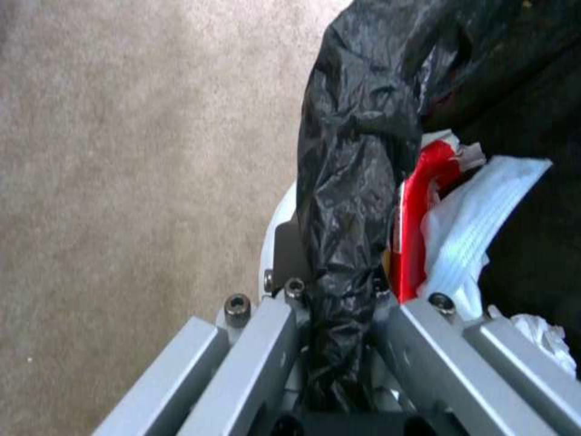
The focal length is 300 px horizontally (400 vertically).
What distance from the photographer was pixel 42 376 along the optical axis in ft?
1.370

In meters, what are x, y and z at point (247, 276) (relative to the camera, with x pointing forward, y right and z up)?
(0.508, -0.072, -0.075)

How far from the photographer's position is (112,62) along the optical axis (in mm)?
565

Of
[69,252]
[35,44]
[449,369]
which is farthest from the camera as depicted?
[35,44]

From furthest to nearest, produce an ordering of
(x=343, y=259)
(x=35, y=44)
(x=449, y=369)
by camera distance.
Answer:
(x=35, y=44) > (x=343, y=259) > (x=449, y=369)

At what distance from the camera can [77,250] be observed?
46.8 centimetres

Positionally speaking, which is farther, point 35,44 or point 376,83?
point 35,44

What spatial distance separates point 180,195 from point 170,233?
54mm

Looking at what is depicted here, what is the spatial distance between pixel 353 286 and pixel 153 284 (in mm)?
457

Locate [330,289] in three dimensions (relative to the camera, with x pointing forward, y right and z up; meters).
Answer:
(0.094, 0.013, -0.017)

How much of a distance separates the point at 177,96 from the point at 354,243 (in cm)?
56.4

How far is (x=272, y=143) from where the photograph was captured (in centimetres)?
58.3

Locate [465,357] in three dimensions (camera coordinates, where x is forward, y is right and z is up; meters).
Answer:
(0.071, 0.042, -0.025)

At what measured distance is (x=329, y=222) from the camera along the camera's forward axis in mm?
95

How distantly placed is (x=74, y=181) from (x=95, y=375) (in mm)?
242

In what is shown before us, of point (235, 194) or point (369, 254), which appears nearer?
point (369, 254)

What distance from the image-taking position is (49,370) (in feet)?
1.382

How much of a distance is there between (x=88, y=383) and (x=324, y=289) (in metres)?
0.478

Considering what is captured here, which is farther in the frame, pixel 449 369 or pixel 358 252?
pixel 358 252

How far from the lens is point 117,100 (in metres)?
0.547

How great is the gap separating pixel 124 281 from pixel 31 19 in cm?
43.3

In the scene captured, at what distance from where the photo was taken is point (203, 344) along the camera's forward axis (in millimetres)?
79

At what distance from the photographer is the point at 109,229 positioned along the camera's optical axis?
19.11 inches
